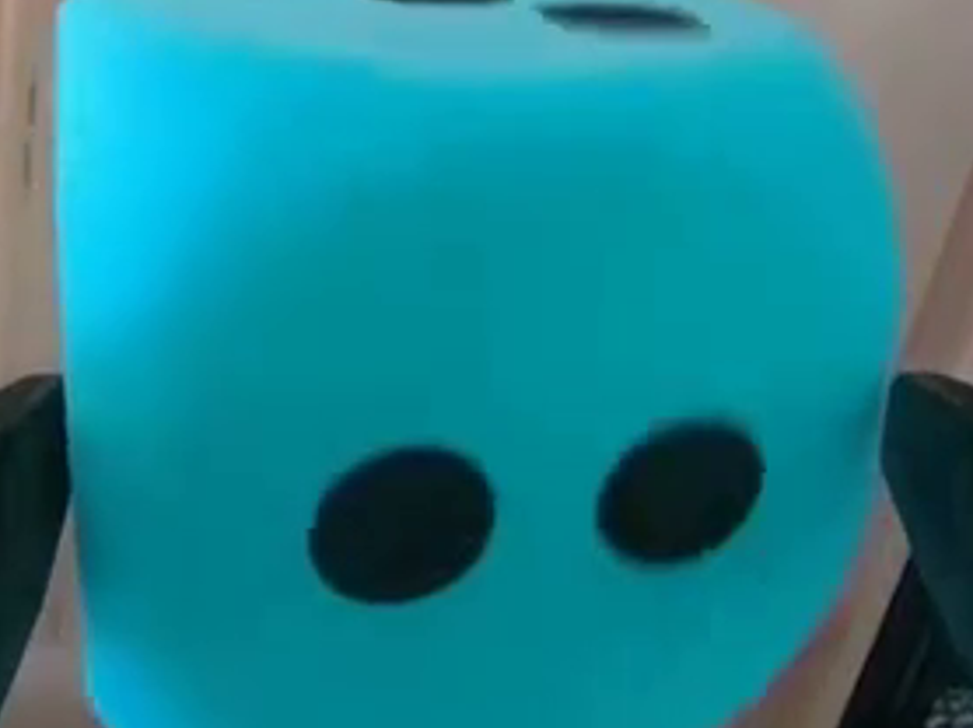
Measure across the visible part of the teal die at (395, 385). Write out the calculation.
Physical size ≈ 7.4 cm
Endpoints: (64, 385), (887, 385)
Size in pixels = 887 - 64 = 823 px
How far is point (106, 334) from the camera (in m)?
0.090
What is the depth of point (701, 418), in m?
0.098
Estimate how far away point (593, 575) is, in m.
0.099
